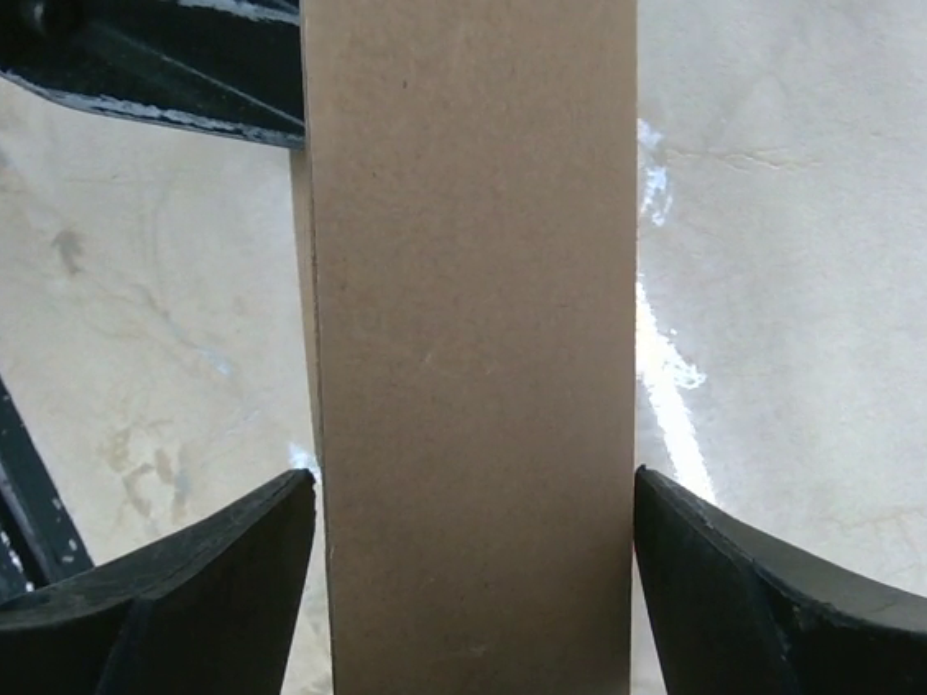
The distance separating the cardboard located at (472, 130) from the fingertips is 7.6cm.
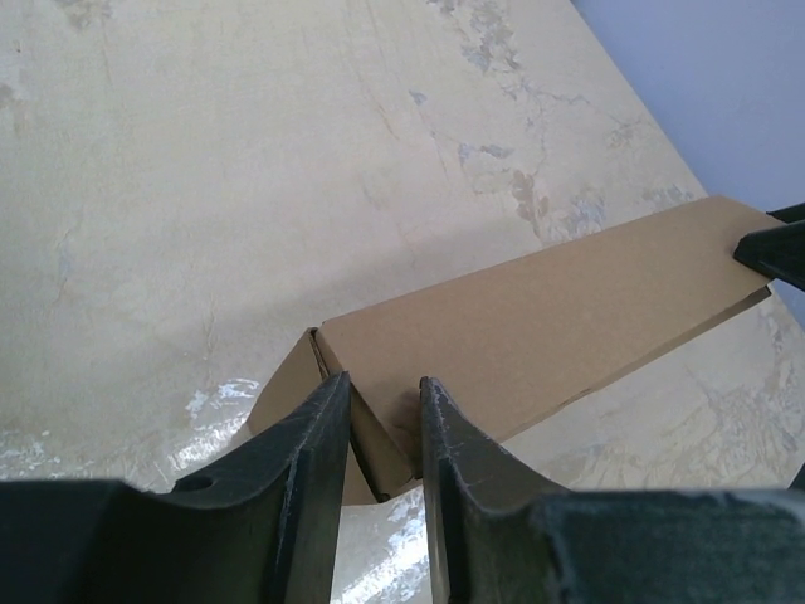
The distance separating the cardboard located at (627, 292) from the fingertips is 12.2cm.
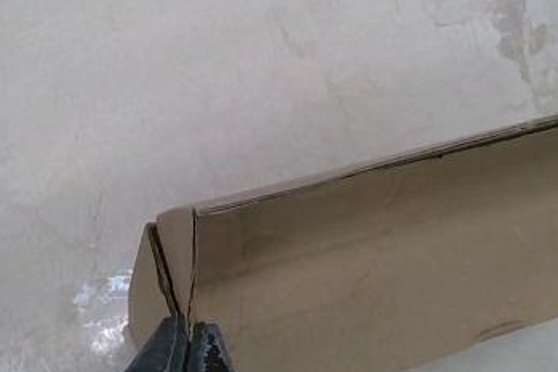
The distance separating the cardboard located at (339, 278) from the fingertips is 5.8cm.
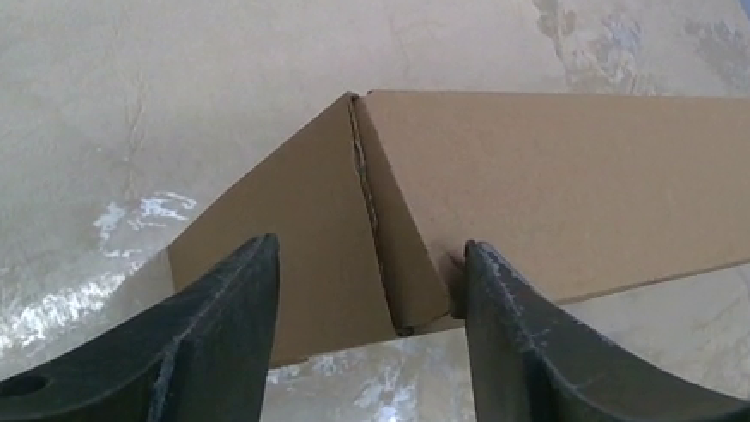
The distance separating the cardboard located at (606, 192) from the fingertips is 8.0cm.
